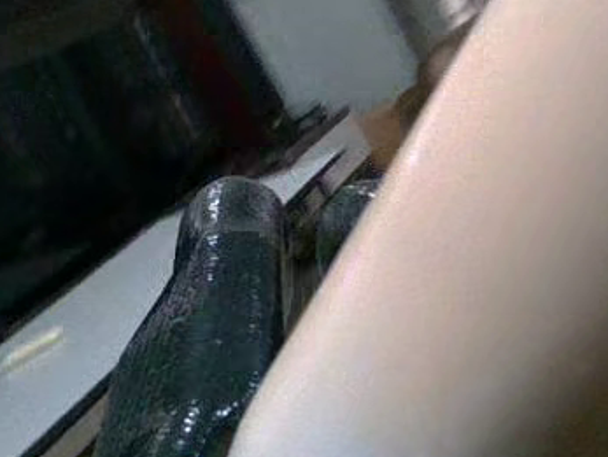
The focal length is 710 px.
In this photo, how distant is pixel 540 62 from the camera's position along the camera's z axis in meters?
0.061

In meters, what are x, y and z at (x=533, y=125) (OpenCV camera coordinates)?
(0.019, -0.009, 0.061)

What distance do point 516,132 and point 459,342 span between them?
0.064 feet

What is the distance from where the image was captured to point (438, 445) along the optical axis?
0.070 metres

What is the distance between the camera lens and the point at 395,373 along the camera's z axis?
0.068 metres

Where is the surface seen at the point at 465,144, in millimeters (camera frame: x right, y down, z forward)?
(15, -8, 65)

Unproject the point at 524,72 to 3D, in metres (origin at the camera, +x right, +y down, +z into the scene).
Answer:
(0.019, -0.014, 0.062)

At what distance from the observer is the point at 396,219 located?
6.9 centimetres

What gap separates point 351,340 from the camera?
0.069 m

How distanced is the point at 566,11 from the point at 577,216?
0.017m

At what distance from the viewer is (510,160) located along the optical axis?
0.205ft

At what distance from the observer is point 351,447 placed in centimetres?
7.0

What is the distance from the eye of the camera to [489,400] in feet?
0.222

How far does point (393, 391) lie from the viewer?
0.068m

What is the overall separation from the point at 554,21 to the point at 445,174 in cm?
1.6
